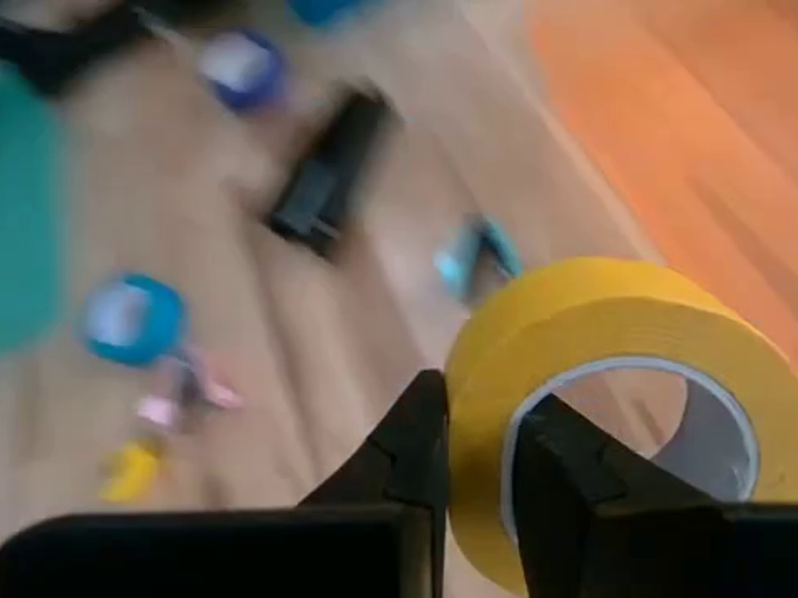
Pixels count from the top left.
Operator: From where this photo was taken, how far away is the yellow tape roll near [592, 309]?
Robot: about 8.6 centimetres
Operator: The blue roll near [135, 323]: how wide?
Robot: about 7.5 centimetres
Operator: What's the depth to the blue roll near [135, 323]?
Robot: about 36.5 centimetres
